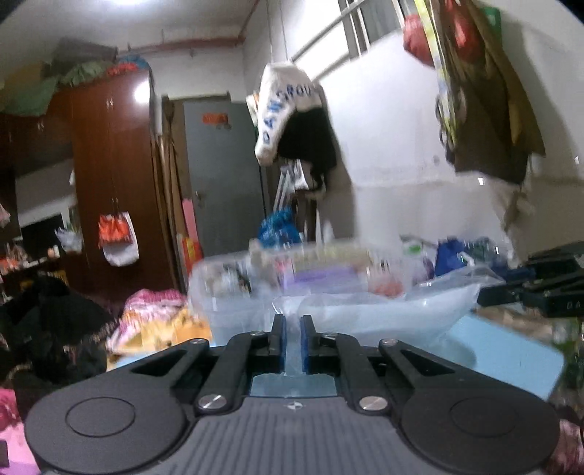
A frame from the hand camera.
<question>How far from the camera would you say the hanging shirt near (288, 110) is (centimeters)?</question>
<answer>121</answer>
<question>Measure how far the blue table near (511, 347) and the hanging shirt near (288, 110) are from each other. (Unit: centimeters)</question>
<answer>131</answer>
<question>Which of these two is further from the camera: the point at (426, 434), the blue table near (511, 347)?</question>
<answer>blue table near (511, 347)</answer>
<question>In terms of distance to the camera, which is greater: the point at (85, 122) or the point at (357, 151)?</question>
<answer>point at (85, 122)</answer>
